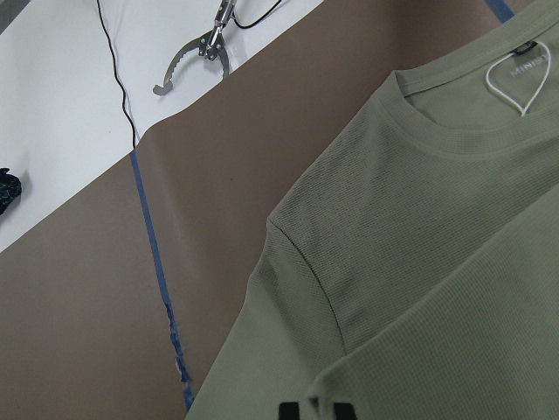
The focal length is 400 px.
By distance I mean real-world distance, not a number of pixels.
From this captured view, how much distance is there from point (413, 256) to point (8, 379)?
550 mm

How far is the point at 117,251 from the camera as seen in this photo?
48.1 centimetres

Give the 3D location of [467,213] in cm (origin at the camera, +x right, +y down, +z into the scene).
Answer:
(13.9, 0.3, 29.9)

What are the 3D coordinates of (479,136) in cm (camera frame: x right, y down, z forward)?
(15.1, -5.4, 30.6)

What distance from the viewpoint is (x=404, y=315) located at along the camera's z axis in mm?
197

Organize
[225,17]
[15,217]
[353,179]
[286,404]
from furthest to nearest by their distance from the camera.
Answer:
[15,217] > [225,17] > [353,179] > [286,404]

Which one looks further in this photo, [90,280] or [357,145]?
[90,280]

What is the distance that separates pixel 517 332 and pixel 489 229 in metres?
0.093

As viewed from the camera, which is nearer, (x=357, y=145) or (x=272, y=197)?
(x=357, y=145)

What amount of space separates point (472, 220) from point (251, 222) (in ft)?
0.645

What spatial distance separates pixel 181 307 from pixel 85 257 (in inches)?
6.89

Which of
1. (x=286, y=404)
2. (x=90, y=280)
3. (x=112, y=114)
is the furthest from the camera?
(x=112, y=114)

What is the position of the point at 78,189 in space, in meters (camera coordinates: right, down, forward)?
(-0.360, -0.034, 0.718)

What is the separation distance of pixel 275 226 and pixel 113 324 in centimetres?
23.1

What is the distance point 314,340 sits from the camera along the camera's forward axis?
33.8 centimetres

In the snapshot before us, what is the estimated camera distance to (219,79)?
0.602 meters

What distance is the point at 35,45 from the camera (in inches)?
35.95

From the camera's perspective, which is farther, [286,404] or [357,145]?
[357,145]

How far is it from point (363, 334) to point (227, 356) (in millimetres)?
134

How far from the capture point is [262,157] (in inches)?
15.91

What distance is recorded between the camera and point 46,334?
514 mm

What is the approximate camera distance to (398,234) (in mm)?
321

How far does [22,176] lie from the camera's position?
2.689 ft
